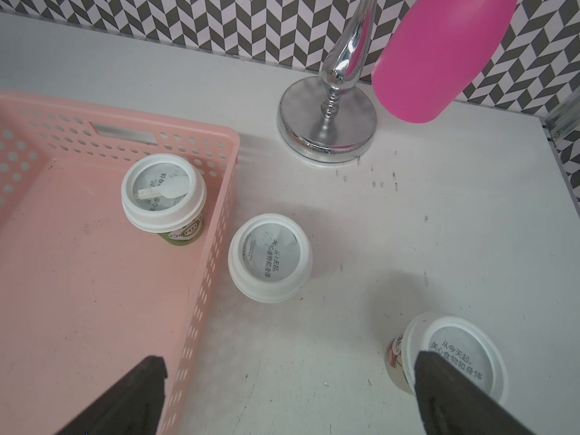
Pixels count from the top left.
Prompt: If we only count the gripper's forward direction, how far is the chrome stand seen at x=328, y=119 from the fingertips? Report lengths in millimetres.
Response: 329 mm

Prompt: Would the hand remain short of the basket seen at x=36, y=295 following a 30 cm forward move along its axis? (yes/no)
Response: no

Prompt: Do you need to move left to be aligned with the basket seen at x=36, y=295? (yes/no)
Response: yes

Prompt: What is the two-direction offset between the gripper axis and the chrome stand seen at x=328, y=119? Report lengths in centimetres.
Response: right: 7.6 cm / up: 3.6 cm

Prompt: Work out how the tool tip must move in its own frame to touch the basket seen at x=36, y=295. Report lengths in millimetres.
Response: left: 236 mm / down: 90 mm / forward: 128 mm

